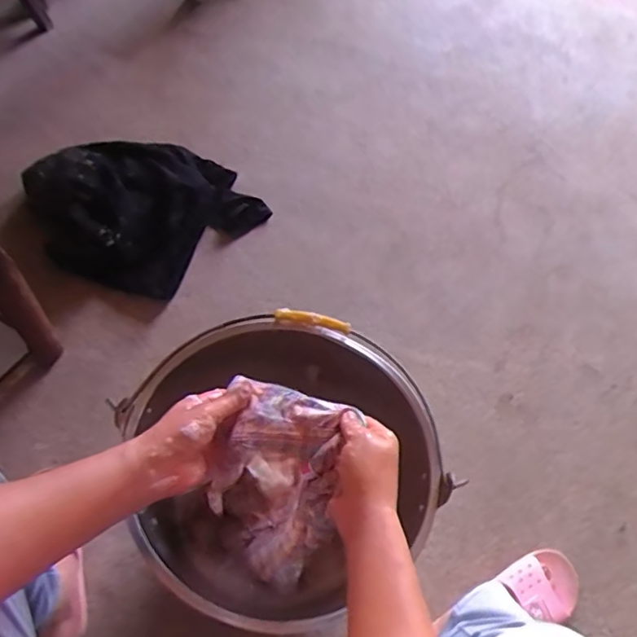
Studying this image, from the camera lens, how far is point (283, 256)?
3.450 feet

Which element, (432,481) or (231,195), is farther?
(231,195)

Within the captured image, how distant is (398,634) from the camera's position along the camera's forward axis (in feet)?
1.188

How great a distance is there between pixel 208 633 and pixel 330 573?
0.219m

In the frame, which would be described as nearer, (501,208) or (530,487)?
(530,487)

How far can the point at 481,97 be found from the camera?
1402 millimetres

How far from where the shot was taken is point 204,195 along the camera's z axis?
42.61 inches

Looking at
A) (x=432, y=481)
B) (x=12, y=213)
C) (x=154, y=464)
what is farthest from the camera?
(x=12, y=213)

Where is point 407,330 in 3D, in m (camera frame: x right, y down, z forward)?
(0.164, 0.022, 1.014)

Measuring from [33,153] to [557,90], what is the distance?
1.286m

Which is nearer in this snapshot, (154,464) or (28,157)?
(154,464)

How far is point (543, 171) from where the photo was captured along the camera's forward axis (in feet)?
4.186

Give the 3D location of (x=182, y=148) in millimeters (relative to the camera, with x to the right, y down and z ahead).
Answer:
(-270, -338, 1097)

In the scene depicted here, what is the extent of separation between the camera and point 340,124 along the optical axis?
1288mm

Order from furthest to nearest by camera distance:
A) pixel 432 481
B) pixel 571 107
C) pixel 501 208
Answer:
pixel 571 107 → pixel 501 208 → pixel 432 481

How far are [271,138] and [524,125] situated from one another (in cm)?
63.5

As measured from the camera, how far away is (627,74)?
153.9 cm

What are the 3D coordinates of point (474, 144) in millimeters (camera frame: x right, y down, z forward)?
(373, -416, 1318)

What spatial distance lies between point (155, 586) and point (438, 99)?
4.000 ft

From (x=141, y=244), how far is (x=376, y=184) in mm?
534

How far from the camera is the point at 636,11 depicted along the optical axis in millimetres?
1668

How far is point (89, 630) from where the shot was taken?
0.715 m

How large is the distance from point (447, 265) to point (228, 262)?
436 mm
